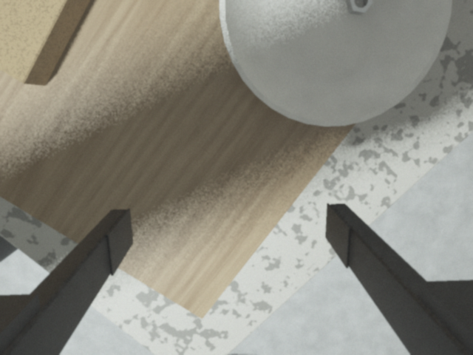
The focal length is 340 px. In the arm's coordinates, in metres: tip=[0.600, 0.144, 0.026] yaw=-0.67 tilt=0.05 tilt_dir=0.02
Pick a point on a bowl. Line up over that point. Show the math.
Bowl: at (333, 54)
Spot straight below the gripper: (223, 177)
Error right in the picture ≈ 0.072 m
Error up in the picture ≈ 0.080 m
Picture right, in the arm's axes = (cos(yaw), sin(yaw)) = (cos(-0.67), sin(-0.67)) = (0.784, -0.621)
Picture up, in the arm's axes = (-sin(yaw), cos(yaw)) = (0.621, 0.784)
Move = error right × picture right + error up × picture up = 0.072 × (0.784, -0.621) + 0.080 × (0.621, 0.784) = (0.106, 0.018) m
New position = tip + move = (0.600, 0.144) + (0.106, 0.018) = (0.706, 0.162) m
Length of the move = √(0.106² + 0.018²) = 0.108 m
Already lined up (within 0.02 m)? 0.108 ≥ 0.02, so no
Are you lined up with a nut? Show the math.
Nut: at (357, 9)
Spot straight below the gripper: (223, 177)
Error right in the picture ≈ 0.083 m
Error up in the picture ≈ 0.104 m
Picture right, in the arm's axes = (cos(yaw), sin(yaw)) = (cos(-0.67), sin(-0.67)) = (0.784, -0.621)
Picture up, in the arm's axes = (-sin(yaw), cos(yaw)) = (0.621, 0.784)
Move = error right × picture right + error up × picture up = 0.083 × (0.784, -0.621) + 0.104 × (0.621, 0.784) = (0.130, 0.030) m
New position = tip + move = (0.600, 0.144) + (0.130, 0.030) = (0.730, 0.174) m
Length of the move = √(0.130² + 0.030²) = 0.133 m
Lined up (within 0.02 m)? 0.133 ≥ 0.02, so no
